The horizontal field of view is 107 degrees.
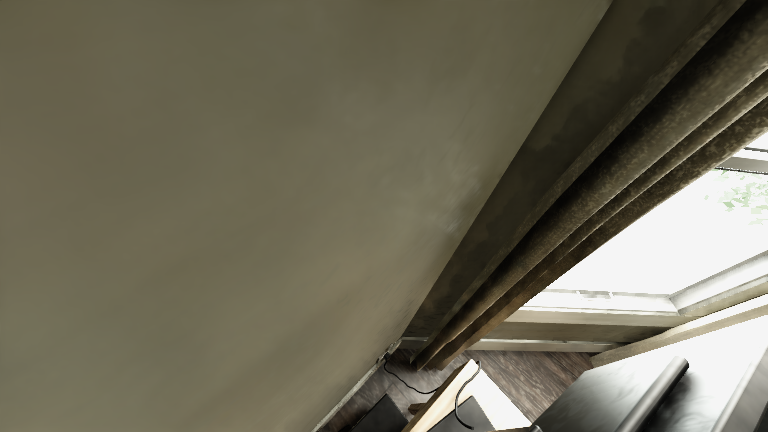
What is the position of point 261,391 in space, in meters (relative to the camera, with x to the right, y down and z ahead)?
(-0.136, 0.195, 0.317)

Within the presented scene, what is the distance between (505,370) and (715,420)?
54.67 inches

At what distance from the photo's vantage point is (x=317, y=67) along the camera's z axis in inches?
4.29

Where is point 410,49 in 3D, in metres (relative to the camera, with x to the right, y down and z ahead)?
(0.013, -0.081, 0.140)

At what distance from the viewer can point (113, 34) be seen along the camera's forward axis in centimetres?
6.5

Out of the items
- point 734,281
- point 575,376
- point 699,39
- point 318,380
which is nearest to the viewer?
point 699,39

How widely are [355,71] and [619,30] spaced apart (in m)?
0.432

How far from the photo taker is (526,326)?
1.267 metres

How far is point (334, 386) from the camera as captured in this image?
746 mm

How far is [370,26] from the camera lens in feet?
0.375

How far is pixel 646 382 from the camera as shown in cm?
34.9

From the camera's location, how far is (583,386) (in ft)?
1.545

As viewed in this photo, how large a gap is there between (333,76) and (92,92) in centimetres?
7.4

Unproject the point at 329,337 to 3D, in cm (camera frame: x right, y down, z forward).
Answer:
(-7.3, 16.3, 38.3)

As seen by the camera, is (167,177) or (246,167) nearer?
(167,177)

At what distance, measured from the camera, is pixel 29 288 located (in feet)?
0.281

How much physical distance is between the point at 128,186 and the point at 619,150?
522mm

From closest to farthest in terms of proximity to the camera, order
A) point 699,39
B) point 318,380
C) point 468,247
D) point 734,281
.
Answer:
point 699,39 → point 318,380 → point 468,247 → point 734,281

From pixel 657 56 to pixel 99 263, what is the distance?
1.972 ft

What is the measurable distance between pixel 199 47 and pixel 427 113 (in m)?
0.140

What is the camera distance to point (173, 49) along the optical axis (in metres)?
0.075

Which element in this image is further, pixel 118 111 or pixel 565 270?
pixel 565 270

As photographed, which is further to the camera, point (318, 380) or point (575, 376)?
point (575, 376)
